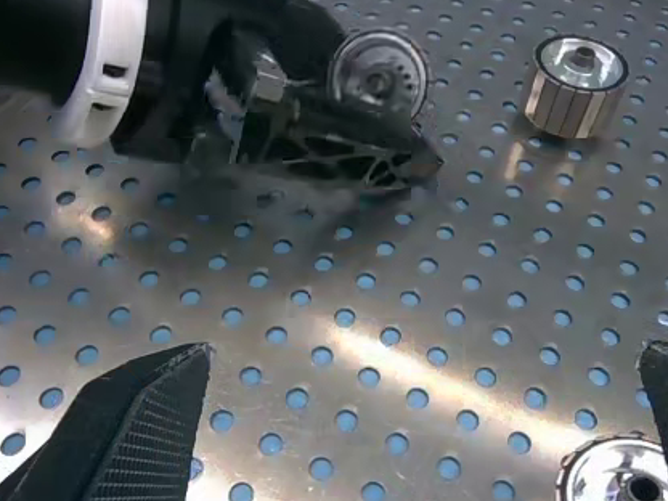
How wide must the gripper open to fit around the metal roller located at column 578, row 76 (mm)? I'd put it at 33 mm.
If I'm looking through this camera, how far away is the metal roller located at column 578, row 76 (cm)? It's 23.9 cm away.
